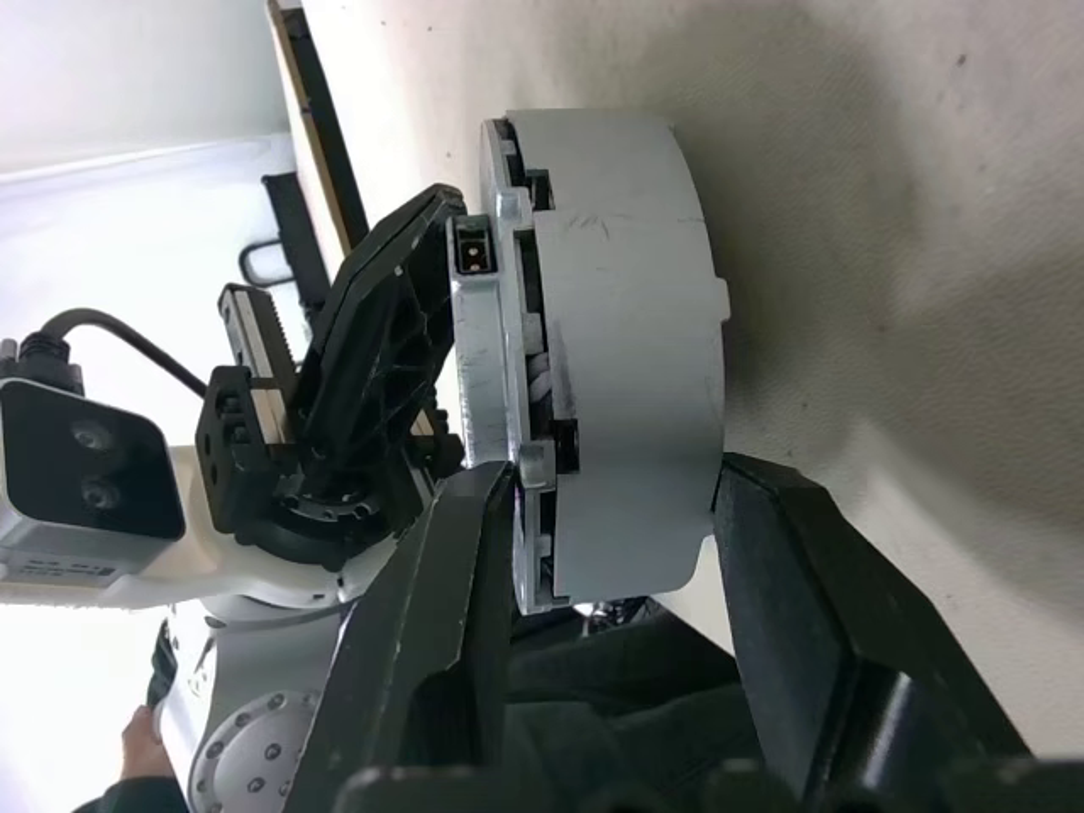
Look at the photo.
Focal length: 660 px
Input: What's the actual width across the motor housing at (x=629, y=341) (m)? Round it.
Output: 0.04 metres
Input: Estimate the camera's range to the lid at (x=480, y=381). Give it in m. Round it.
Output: 0.10 metres
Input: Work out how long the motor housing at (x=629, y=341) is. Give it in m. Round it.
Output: 0.08 metres
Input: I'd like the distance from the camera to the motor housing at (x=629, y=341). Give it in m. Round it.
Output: 0.09 metres
